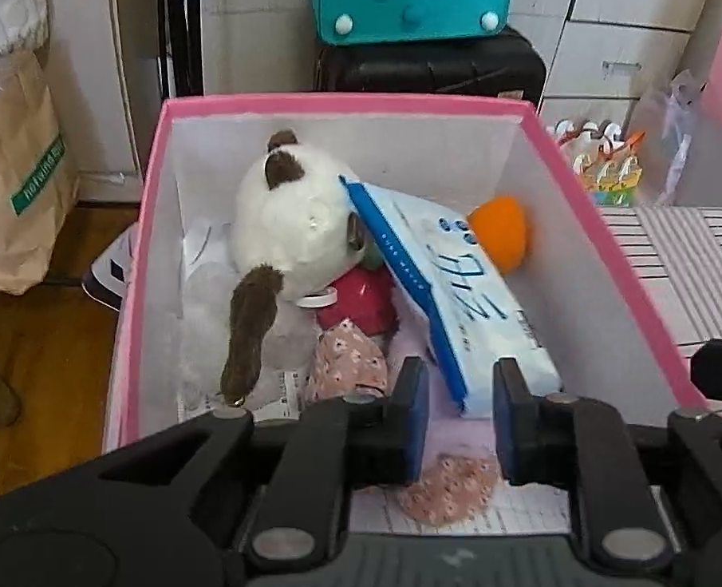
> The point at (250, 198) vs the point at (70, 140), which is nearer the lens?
The point at (250, 198).
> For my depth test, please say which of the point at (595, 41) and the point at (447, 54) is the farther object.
The point at (595, 41).
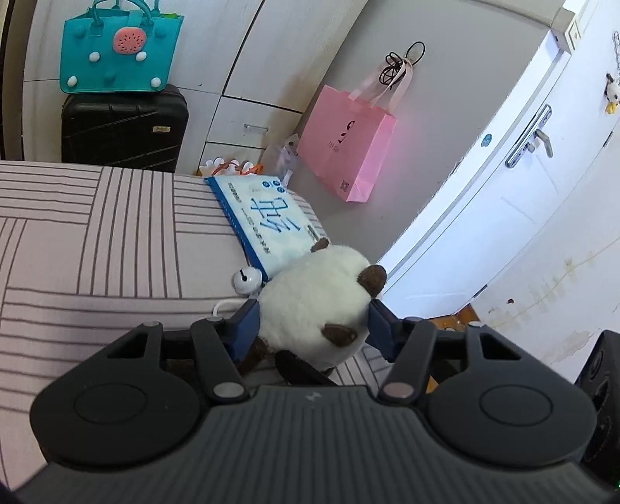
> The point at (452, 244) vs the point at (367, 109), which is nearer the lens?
The point at (367, 109).
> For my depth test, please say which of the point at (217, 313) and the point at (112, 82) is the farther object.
The point at (112, 82).
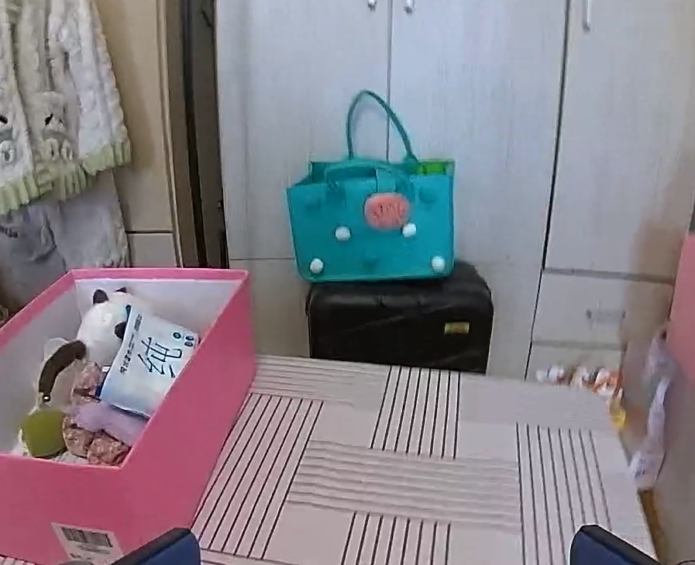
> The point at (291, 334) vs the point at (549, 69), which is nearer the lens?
The point at (549, 69).
